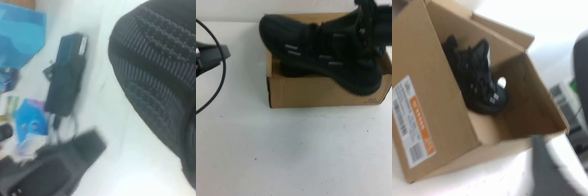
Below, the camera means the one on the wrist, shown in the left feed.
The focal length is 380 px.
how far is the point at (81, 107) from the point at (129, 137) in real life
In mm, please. That's roughly 208 mm.
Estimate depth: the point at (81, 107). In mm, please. Around 881 mm.
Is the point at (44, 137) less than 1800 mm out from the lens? yes
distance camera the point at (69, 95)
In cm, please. About 86.7 cm from the camera.
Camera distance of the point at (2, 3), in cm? Its depth is about 122.0 cm.
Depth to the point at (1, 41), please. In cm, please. Depth: 120.7 cm.
